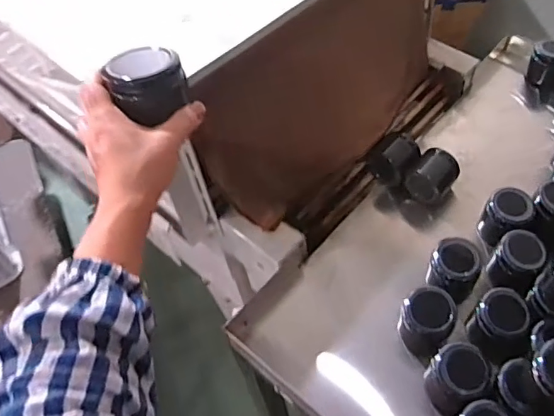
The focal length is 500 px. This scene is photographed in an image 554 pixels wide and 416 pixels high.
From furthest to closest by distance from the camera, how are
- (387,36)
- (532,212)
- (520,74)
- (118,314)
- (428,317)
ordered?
(520,74) → (387,36) → (532,212) → (428,317) → (118,314)

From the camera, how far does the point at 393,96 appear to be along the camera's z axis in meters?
0.84

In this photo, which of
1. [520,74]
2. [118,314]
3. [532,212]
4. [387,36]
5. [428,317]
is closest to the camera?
[118,314]

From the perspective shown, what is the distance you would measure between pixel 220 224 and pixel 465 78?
546mm

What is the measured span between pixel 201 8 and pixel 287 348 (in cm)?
68.7

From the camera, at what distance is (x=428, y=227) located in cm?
77.5

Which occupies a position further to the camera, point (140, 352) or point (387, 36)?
point (387, 36)

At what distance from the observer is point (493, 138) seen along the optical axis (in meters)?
0.89

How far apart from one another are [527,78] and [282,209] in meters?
0.59

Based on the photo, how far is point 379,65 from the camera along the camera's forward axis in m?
0.80

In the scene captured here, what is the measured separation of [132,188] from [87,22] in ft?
1.39

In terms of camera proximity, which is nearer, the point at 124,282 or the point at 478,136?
the point at 124,282

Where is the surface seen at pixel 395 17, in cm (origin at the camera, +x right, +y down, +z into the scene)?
(20.4, -32.5, 82.0)

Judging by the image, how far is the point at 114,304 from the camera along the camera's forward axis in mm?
346

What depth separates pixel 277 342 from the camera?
3.498 ft

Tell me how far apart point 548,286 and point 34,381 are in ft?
1.82

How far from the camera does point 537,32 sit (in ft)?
6.50

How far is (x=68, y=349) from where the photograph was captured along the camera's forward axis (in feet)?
1.07

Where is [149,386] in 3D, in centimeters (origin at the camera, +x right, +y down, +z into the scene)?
(-8.6, 12.3, 36.6)

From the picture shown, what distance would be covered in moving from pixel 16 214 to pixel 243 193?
1279 millimetres

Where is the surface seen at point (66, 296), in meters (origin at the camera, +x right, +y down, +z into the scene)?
(-0.133, 0.056, 0.343)

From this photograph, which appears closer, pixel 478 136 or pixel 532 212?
pixel 532 212

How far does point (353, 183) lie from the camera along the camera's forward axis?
2.647 ft
